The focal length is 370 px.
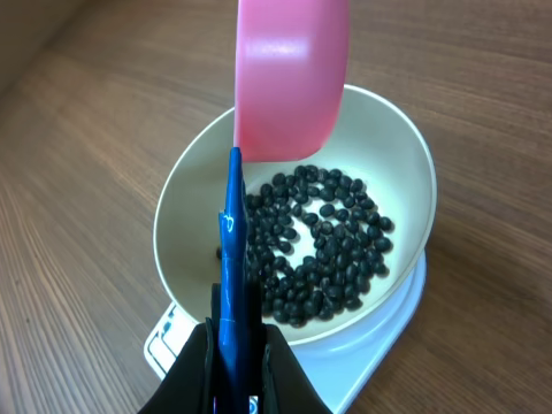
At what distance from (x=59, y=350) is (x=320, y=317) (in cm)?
28.4

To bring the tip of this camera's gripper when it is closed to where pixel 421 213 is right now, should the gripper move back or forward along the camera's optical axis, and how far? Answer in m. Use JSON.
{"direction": "forward", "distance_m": 0.108}

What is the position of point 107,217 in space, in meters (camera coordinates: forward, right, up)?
(0.414, -0.195, -0.013)

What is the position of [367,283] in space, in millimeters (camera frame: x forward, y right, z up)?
(234, 55, -47)

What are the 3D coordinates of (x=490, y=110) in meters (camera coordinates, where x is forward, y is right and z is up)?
(0.306, 0.165, 0.075)

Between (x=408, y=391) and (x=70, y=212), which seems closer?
(x=408, y=391)

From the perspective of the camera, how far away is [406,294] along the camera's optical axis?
24.2 cm

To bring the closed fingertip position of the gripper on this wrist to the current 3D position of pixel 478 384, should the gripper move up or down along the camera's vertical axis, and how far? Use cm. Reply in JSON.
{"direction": "down", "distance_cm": 6.9}

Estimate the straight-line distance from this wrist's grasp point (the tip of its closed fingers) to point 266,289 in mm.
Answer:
158

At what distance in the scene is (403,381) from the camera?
0.797 ft

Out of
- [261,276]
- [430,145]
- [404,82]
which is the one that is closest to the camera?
[261,276]

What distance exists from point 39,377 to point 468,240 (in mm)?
403

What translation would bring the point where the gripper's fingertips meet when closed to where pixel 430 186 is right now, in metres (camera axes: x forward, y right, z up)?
(0.092, 0.083, 0.044)

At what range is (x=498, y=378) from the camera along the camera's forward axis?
0.23 metres

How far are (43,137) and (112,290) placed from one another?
0.34 m

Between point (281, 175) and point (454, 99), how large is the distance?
0.521ft

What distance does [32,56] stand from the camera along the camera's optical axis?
72.8cm

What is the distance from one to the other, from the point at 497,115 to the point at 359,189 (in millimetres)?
131

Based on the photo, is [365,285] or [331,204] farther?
[331,204]

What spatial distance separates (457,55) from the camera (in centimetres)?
34.0

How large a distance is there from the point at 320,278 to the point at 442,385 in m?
0.10

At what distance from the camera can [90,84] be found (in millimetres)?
574

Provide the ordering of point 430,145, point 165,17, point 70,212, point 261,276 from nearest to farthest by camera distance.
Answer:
point 261,276, point 430,145, point 70,212, point 165,17

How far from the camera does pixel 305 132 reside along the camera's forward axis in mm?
128

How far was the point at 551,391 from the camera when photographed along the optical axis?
0.22 m

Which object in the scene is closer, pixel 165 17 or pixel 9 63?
pixel 165 17

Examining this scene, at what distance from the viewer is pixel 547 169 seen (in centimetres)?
27.1
